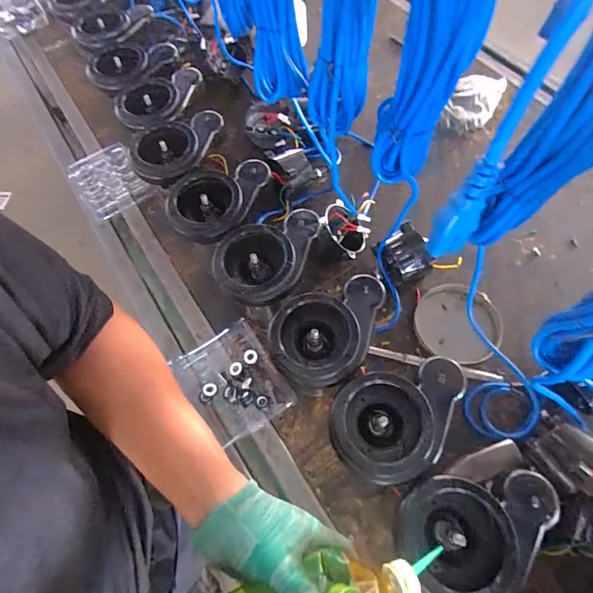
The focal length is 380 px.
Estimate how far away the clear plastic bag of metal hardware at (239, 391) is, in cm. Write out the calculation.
Edges: (205, 342), (262, 427)
Actual span ≈ 16.9 cm
Apparent span = √((262 - 205)² + (427 - 342)²) = 102 px
Depth = focal length · actual span / apparent span = 380 · 16.9 / 102 = 63.0 cm
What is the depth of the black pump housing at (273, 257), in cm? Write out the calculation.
Edges: (211, 263), (320, 229)
Actual span ≈ 16.1 cm
Apparent span = √((320 - 211)² + (263 - 229)²) = 114 px
Depth = focal length · actual span / apparent span = 380 · 16.1 / 114 = 53.7 cm
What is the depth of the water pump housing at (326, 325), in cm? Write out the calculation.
Edges: (268, 332), (372, 332)
Actual span ≈ 13.5 cm
Apparent span = 372 - 268 = 104 px
Depth = focal length · actual span / apparent span = 380 · 13.5 / 104 = 49.3 cm
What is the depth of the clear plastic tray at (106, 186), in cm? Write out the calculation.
Edges: (68, 179), (128, 149)
Actual span ≈ 14.7 cm
Apparent span = √((128 - 68)² + (179 - 149)²) = 67 px
Depth = focal length · actual span / apparent span = 380 · 14.7 / 67 = 83.4 cm
